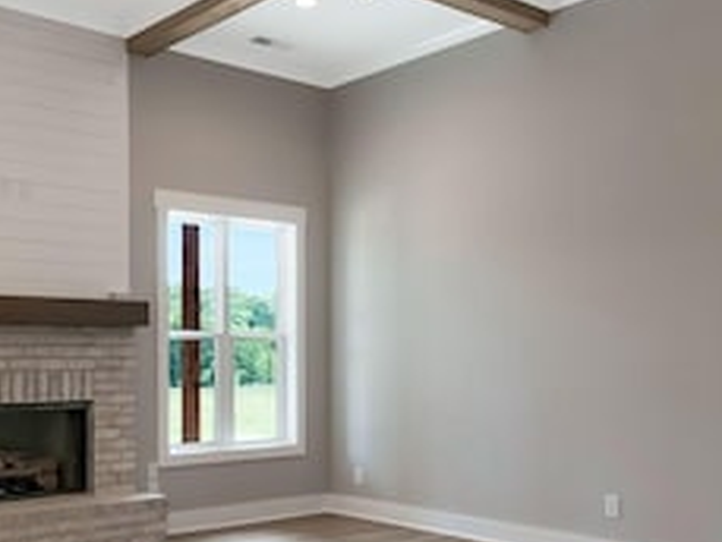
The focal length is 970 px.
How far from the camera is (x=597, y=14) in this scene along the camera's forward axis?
19.3 feet

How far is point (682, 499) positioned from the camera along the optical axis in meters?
5.23

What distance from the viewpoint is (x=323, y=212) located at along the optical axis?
24.8 ft

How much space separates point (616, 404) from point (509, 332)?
0.90 metres

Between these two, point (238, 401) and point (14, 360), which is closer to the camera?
point (14, 360)

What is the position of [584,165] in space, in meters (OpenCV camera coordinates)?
(1.32, -0.61, 5.90)

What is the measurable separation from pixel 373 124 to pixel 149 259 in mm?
1964

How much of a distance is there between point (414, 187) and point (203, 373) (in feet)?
6.63

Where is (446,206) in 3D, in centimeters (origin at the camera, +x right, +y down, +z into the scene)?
(57, -42, 670)

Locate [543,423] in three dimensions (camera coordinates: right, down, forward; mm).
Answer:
(1119, 959, 5963)

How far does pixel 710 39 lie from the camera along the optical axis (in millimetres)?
5322

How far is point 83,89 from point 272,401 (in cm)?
263

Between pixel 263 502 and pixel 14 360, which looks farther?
pixel 263 502

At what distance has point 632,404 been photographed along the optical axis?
552cm

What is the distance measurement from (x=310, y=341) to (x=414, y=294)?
39.2 inches

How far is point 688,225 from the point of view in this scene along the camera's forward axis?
5.37 meters

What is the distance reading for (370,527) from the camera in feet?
21.8

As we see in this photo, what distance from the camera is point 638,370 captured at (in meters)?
5.52

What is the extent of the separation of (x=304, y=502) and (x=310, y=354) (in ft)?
3.71

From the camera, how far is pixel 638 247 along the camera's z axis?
5589mm
